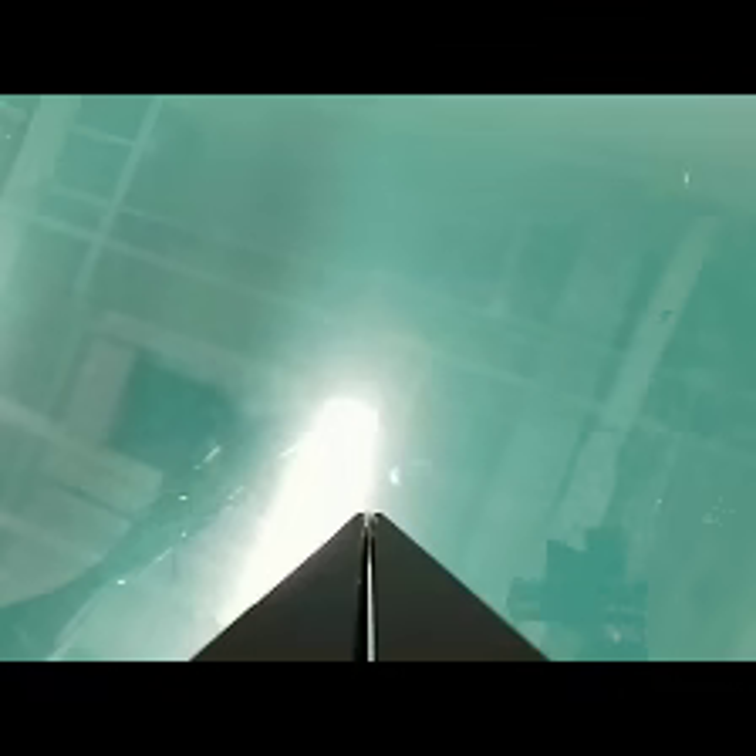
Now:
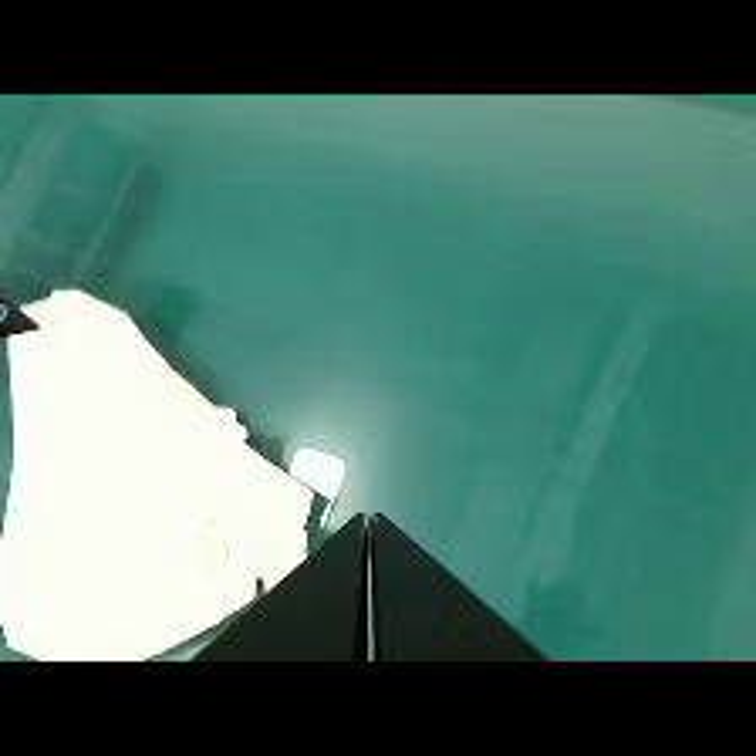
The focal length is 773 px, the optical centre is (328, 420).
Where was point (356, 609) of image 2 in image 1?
on the gripper
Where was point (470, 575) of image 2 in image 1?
[512, 527]
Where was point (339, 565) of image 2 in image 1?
on the gripper
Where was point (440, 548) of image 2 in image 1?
[475, 495]
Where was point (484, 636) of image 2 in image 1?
on the gripper
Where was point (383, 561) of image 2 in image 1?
on the gripper
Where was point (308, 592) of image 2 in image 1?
on the gripper
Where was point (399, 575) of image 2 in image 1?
on the gripper
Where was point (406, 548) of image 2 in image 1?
on the gripper
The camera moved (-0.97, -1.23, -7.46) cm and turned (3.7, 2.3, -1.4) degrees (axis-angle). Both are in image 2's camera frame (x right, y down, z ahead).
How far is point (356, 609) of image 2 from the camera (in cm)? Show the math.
In image 1: it moves with the camera, so can't triangulate
Depth ≈ 12.2 cm
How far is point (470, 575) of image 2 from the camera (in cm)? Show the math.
In image 1: (512, 527)
Lens distortion: small
With the camera's turn undone = (512, 527) rotated by (-3.7, -2.3, 1.4) degrees = (478, 581)
Shift in x = 478 − 470 = 8 px, too small to triangulate
Depth ≈ 45.2 cm
